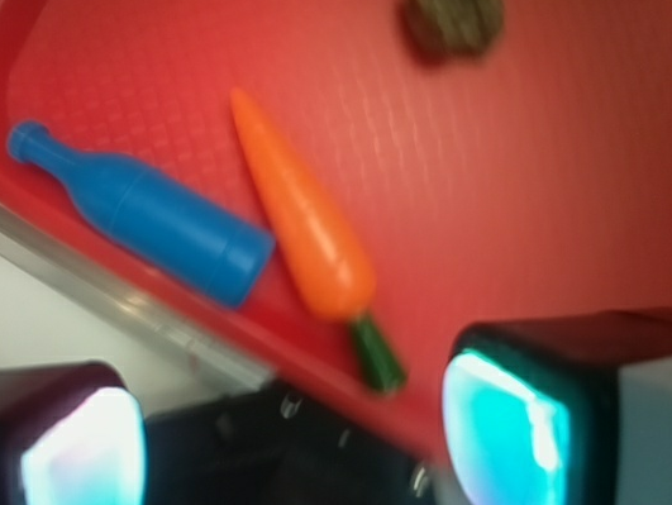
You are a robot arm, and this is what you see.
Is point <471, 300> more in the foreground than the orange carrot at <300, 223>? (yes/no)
no
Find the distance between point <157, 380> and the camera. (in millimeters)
167 mm
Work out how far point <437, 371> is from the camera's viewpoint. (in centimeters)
17.9 cm
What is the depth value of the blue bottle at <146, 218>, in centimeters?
13.6 cm
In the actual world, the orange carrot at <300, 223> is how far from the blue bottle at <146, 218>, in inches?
2.1 in
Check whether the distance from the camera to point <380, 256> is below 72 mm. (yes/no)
no
